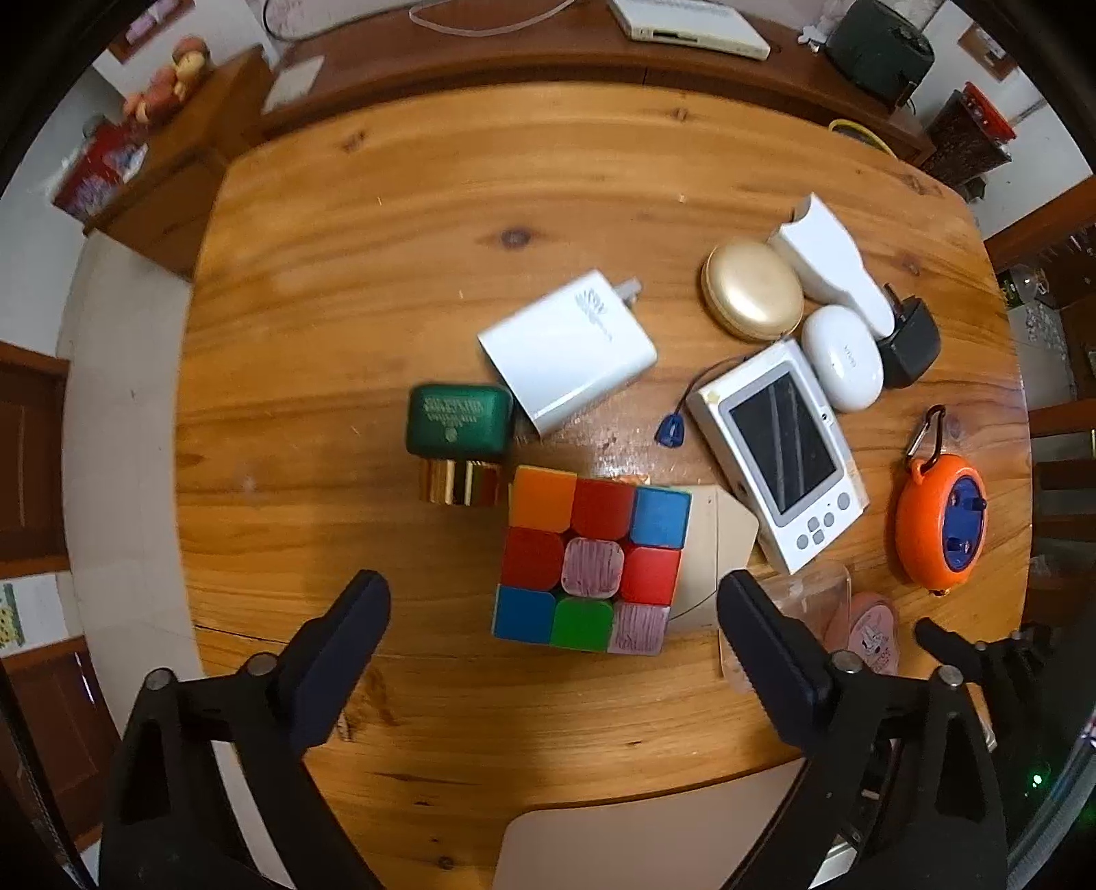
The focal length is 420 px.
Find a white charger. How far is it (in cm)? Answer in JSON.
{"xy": [569, 349], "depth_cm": 15.2}
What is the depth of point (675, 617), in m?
0.148
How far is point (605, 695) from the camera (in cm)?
17.1
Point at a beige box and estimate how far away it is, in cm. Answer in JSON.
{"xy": [720, 548], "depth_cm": 15.2}
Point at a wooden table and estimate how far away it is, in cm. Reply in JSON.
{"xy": [343, 274], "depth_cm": 18.0}
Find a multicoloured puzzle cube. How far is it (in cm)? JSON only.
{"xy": [593, 554], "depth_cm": 12.1}
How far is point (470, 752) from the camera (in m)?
0.168
